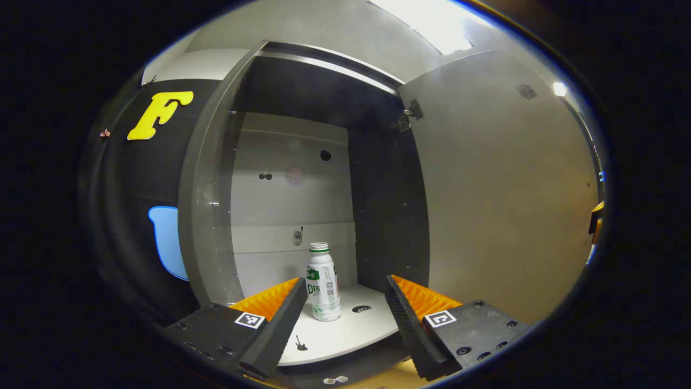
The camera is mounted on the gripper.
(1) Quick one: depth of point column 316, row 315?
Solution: Roughly 29.4 cm.
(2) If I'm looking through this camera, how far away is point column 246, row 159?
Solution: Roughly 41.5 cm.
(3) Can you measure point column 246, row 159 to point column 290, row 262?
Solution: Roughly 34.5 cm.
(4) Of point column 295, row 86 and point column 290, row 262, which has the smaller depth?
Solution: Point column 295, row 86.
